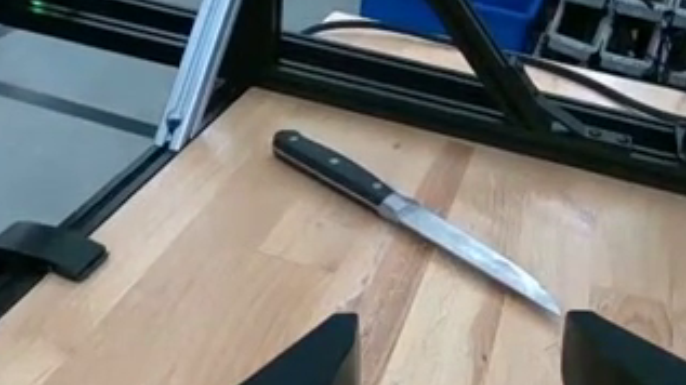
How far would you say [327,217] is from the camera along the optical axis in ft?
1.41

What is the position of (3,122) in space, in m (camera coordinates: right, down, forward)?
(-0.946, -0.194, 2.015)

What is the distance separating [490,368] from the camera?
1.108 ft

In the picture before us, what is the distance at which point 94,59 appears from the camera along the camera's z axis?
7.857ft

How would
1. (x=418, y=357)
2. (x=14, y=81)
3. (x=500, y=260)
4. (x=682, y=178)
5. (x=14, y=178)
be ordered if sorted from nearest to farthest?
(x=418, y=357)
(x=500, y=260)
(x=682, y=178)
(x=14, y=178)
(x=14, y=81)

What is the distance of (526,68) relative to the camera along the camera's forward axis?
0.63 m

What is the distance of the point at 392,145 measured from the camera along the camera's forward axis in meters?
0.50

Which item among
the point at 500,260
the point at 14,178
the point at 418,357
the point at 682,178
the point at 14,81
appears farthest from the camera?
the point at 14,81

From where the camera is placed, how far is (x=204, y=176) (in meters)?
0.45

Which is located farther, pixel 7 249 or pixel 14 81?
pixel 14 81

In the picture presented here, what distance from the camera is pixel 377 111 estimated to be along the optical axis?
52.9 cm

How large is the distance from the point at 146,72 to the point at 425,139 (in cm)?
198.7

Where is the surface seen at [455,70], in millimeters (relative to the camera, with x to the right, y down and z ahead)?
(93, -100, 572)

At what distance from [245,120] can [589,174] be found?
252 mm

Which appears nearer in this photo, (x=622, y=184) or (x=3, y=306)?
(x=3, y=306)

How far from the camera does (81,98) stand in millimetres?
2171

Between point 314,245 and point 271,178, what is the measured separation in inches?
2.81

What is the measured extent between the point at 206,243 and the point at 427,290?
127 mm

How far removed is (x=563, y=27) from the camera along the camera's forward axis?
83.53 inches

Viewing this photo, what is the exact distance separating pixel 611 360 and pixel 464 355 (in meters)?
0.27

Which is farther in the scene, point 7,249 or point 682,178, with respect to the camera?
point 682,178

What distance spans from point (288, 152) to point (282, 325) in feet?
0.48

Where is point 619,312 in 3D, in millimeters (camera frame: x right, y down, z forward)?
(155, 67, 378)
